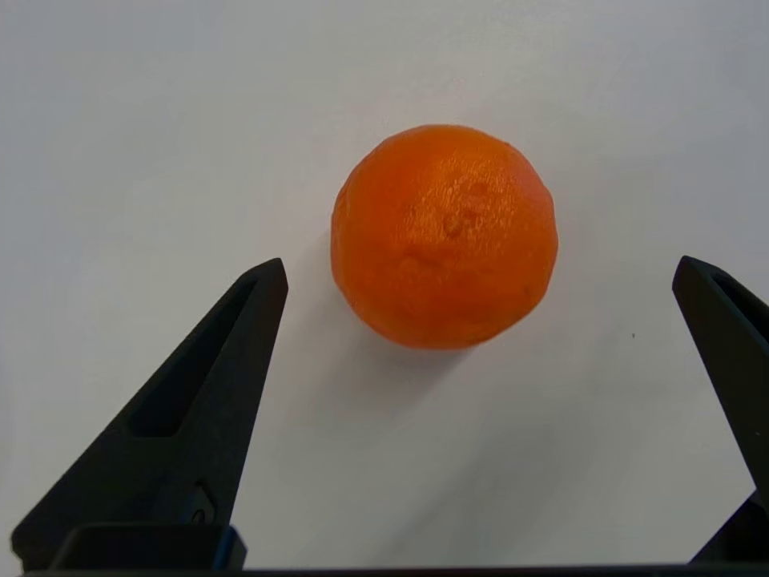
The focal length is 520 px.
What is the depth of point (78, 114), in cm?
19.0
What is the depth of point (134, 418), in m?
0.076
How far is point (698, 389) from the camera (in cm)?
23.4
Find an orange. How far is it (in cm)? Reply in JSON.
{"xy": [442, 223], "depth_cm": 13.9}
